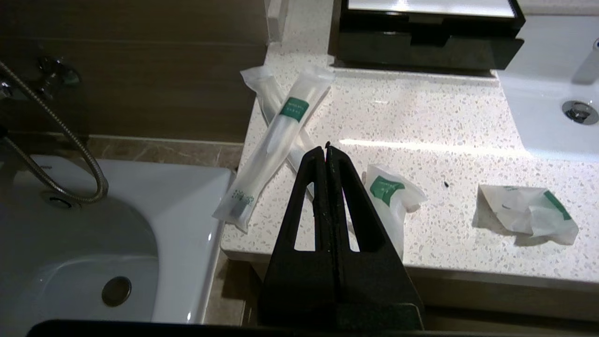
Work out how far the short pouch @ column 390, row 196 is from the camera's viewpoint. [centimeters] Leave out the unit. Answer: 27.9
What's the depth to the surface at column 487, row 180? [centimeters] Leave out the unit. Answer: 31.8
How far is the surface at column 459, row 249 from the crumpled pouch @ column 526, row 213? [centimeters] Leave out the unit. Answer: 6.3
